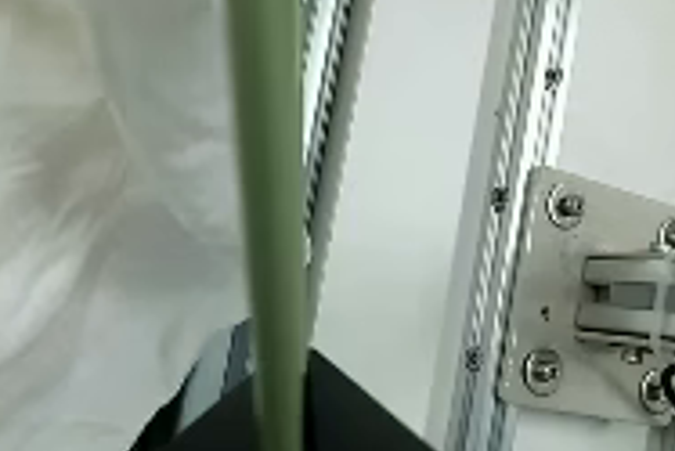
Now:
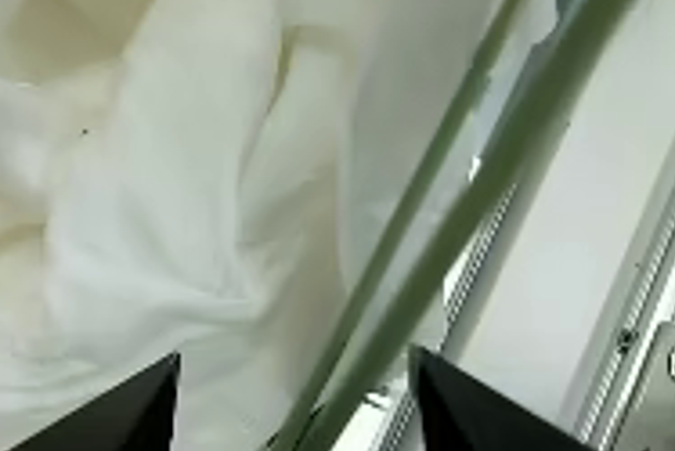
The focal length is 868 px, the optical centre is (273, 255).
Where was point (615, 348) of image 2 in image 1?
[490, 209]
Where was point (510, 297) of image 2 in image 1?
[360, 193]
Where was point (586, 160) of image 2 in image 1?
[406, 15]
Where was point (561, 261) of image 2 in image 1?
[407, 135]
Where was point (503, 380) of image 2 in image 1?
[376, 283]
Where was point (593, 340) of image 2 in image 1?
[465, 208]
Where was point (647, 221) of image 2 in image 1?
[493, 60]
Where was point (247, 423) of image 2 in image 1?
[94, 432]
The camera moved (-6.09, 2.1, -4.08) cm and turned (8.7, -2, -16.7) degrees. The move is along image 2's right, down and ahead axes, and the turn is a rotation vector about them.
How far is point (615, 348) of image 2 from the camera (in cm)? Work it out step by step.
Same point in image 1: (490, 209)
Lens distortion: small
Corrected for the turn = (490, 209) rotated by (-8.7, 2, 16.7) degrees = (509, 410)
Parallax in x = 509 − 615 = -106 px
Pixels from centre = 509 − 273 = 236 px
Depth = (focal length × move right − pixels from centre × move ahead) ÷ parallax = (868 × (-6.09) − 236 × (-4.08)) ÷ (-106) = (-5286.12 − (-962.88)) ÷ (-106) = -4323.24 ÷ (-106) = 40.8 cm
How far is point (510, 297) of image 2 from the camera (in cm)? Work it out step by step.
Same point in image 1: (360, 193)
Lens distortion: small
Corrected for the turn = (360, 193) rotated by (-8.7, 2, 16.7) degrees = (386, 356)
Parallax in x = 386 − 510 = -124 px
Pixels from centre = 386 − 273 = 113 px
Depth = (focal length × move right − pixels from centre × move ahead) ÷ parallax = (868 × (-6.09) − 113 × (-4.08)) ÷ (-124) = (-5286.12 − (-461.04)) ÷ (-124) = -4825.08 ÷ (-124) = 38.9 cm
